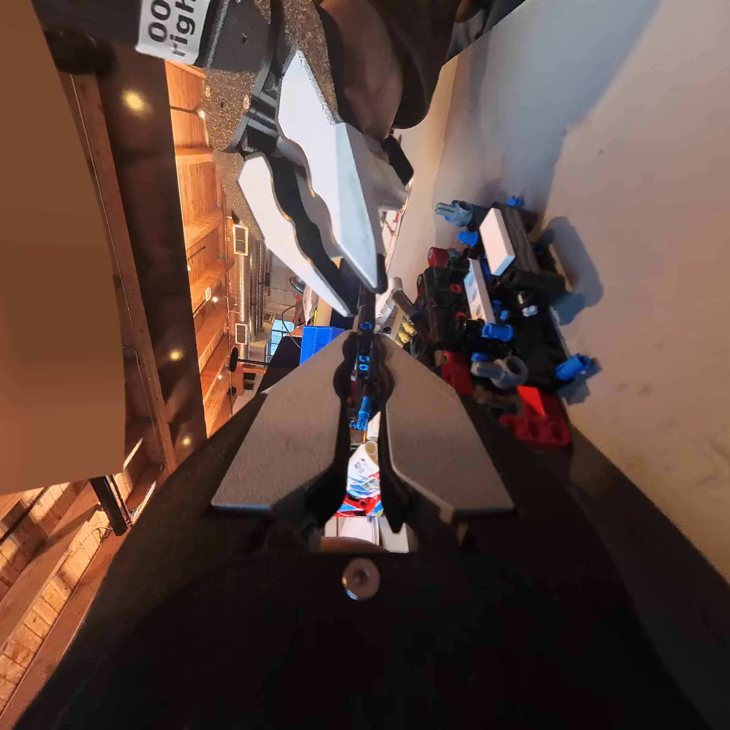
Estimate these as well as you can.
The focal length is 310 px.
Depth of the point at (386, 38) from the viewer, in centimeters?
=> Roughly 16 cm.
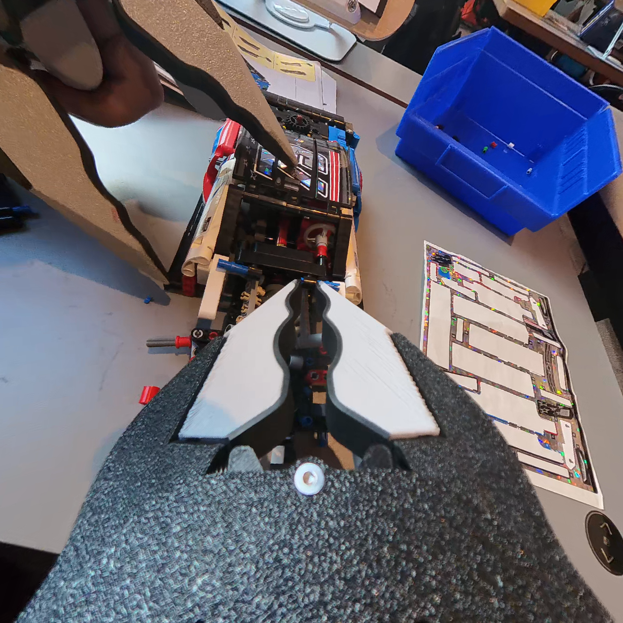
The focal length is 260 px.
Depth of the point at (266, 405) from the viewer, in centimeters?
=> Roughly 7 cm.
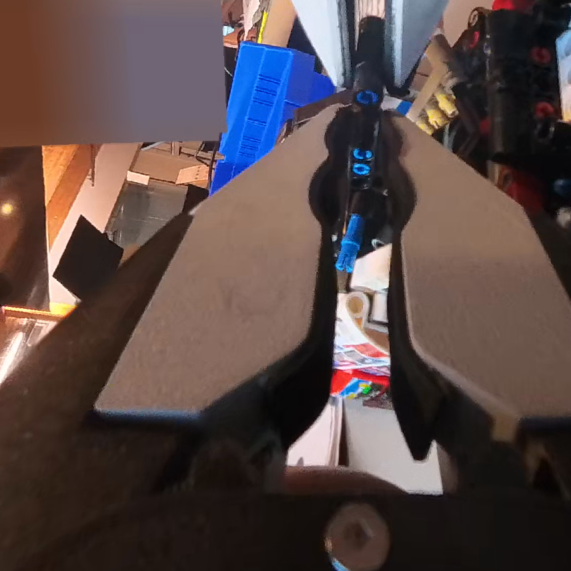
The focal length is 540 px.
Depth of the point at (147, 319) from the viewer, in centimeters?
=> Roughly 8 cm.
